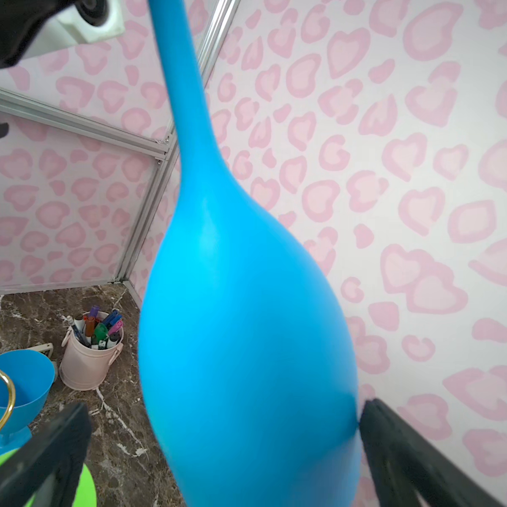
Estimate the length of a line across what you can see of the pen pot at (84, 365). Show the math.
Real size: about 9.7 cm
Edge pixels: (62, 359), (115, 359)
Apparent size = 115 - 62 = 53 px
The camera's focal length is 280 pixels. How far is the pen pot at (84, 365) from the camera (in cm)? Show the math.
Depth = focal length * real size / apparent size = 280 * 9.7 / 53 = 51.2 cm
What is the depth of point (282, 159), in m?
0.56
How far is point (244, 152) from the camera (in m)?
0.61
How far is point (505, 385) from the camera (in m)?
0.36
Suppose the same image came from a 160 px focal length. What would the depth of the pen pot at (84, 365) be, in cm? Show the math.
Depth = focal length * real size / apparent size = 160 * 9.7 / 53 = 29.3 cm
